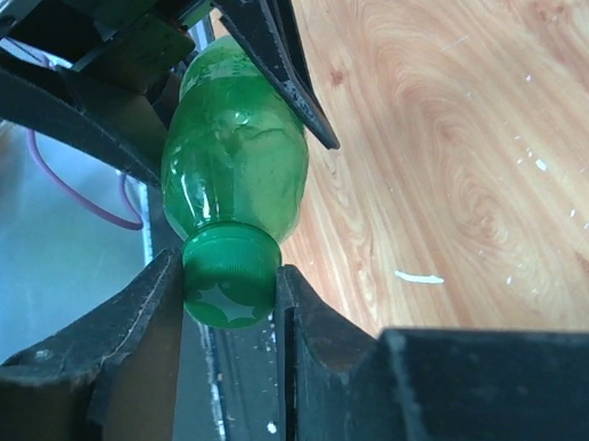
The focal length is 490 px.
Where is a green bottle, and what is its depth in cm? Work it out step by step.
Pixel: (236, 150)
Endpoints: (162, 169), (300, 198)
Size in pixels = √((300 − 162)² + (198 − 169)²) = 141 px
Physical size ≈ 5.1 cm
Depth = focal length × physical size ÷ size in pixels = 490 × 5.1 ÷ 141 = 17.7 cm
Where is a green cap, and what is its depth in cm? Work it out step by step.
Pixel: (232, 255)
Endpoints: (231, 223), (231, 327)
Size in pixels = 327 − 223 = 104 px
Physical size ≈ 3.1 cm
Depth = focal length × physical size ÷ size in pixels = 490 × 3.1 ÷ 104 = 14.6 cm
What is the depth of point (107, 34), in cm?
19.7
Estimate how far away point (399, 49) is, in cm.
42.1
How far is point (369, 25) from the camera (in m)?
0.454
